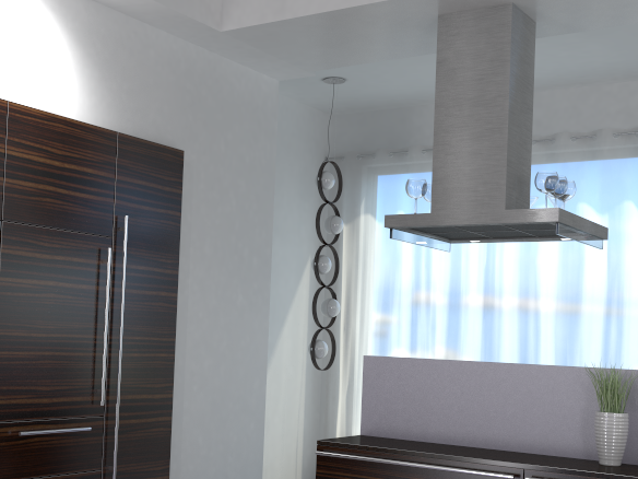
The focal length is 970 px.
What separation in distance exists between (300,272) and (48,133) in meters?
4.12

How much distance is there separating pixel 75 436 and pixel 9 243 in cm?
113

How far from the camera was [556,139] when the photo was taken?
8.09m

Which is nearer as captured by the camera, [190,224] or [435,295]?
[190,224]

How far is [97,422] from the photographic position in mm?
5226

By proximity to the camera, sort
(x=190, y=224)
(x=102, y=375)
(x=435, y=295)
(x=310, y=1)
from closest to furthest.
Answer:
(x=102, y=375) < (x=310, y=1) < (x=190, y=224) < (x=435, y=295)

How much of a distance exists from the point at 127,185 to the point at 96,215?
31 cm

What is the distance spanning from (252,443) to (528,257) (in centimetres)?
292

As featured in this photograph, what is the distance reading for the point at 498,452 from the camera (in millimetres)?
4910

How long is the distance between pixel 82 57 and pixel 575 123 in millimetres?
4393

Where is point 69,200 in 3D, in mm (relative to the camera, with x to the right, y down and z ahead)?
(-1329, -210, 5095)

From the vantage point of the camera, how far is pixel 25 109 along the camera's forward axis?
4.85m

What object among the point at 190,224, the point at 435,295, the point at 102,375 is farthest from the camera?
the point at 435,295

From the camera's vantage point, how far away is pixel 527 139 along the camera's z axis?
551 centimetres

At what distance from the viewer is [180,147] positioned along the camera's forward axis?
19.7 ft

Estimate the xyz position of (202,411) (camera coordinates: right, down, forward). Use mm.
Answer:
(-745, 1104, 6134)

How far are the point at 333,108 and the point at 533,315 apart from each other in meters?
2.63

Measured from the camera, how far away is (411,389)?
5305 mm

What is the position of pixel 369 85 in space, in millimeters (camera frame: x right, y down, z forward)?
(413, -1270, 8236)

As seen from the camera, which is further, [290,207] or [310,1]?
[290,207]

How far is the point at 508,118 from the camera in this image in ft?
17.3

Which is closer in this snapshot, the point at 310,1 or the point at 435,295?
the point at 310,1

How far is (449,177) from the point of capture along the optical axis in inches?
213
